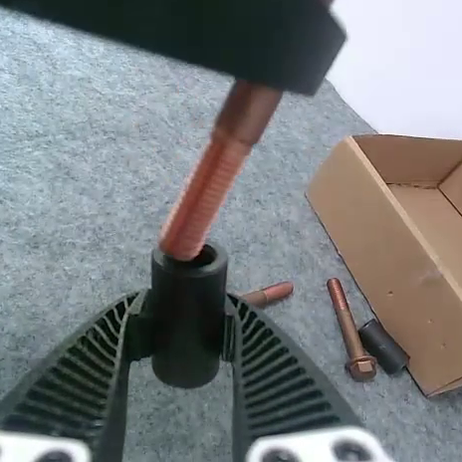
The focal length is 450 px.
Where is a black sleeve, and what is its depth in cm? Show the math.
Position in the image: (188, 318)
Endpoints: (141, 311), (224, 318)
Size in the image = √((224 - 141)² + (318 - 311)²) = 83 px
True size ≈ 2.2 cm
Depth = focal length × true size / size in the image = 450 × 2.2 / 83 = 11.9 cm
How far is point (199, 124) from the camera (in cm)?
40.5
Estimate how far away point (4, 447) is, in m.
0.070
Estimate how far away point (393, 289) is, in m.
0.318
